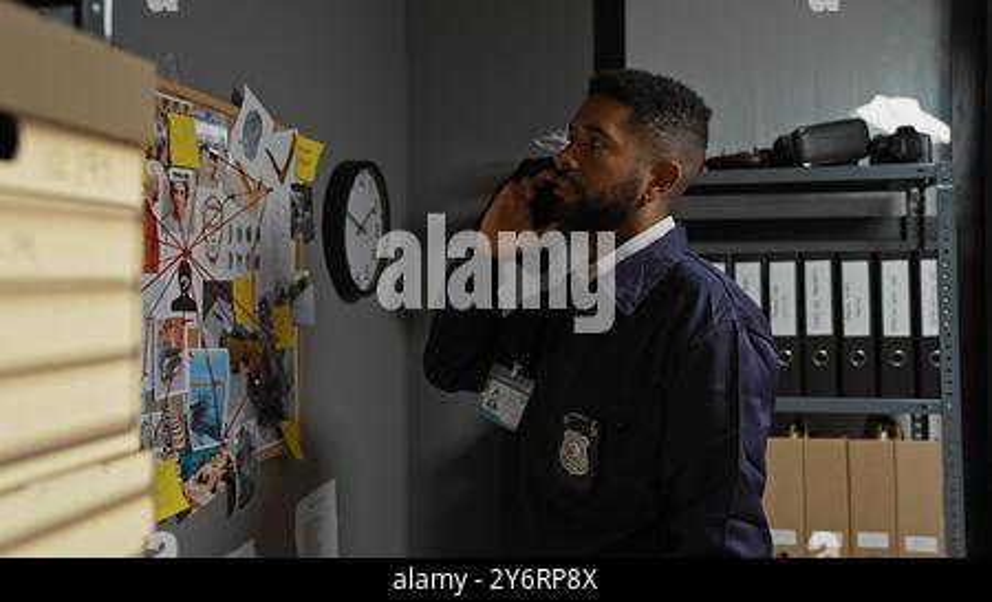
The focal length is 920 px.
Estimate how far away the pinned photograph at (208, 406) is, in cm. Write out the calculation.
Endpoints: (208, 348), (208, 450)
True size ≈ 13.6 cm
Size in the image = 450 − 348 = 102 px
Depth = focal length × true size / size in the image = 920 × 13.6 / 102 = 122.7 cm
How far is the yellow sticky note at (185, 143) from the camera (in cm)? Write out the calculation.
Endpoints: (182, 113), (183, 168)
True size ≈ 6.9 cm
Size in the image = √((183 − 182)² + (168 − 113)²) = 55 px
Depth = focal length × true size / size in the image = 920 × 6.9 / 55 = 115.4 cm
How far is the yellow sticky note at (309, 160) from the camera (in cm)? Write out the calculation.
Endpoints: (305, 134), (305, 183)
True size ≈ 8.2 cm
Size in the image = 183 − 134 = 49 px
Depth = focal length × true size / size in the image = 920 × 8.2 / 49 = 154.0 cm
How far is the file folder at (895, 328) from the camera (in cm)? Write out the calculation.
Endpoints: (895, 259), (898, 398)
True size ≈ 27.0 cm
Size in the image = √((898 − 895)² + (398 − 259)²) = 139 px
Depth = focal length × true size / size in the image = 920 × 27.0 / 139 = 178.7 cm
